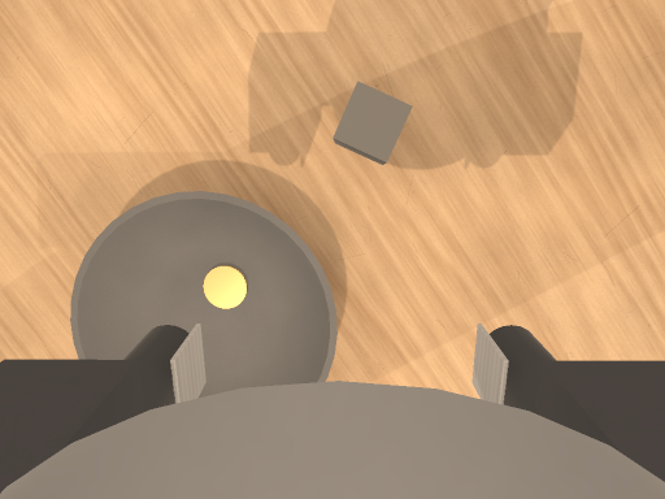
<question>Depth estimate for the block at <372, 124>, please. Use centimetres. Leave out the unit.</question>
<answer>16.7</answer>
<question>Depth estimate for the bowl at <172, 272>, please. Use centimetres. Leave out the unit.</question>
<answer>19.8</answer>
<question>Depth estimate for the coin at <225, 286>, please. Use centimetres. Leave out the unit.</question>
<answer>19.6</answer>
<question>Depth estimate for point <174, 153>, please. Use centimetres. Leave out the unit.</question>
<answer>19.4</answer>
<question>Depth estimate for point <69, 50>, please. Use centimetres. Leave out the unit.</question>
<answer>19.0</answer>
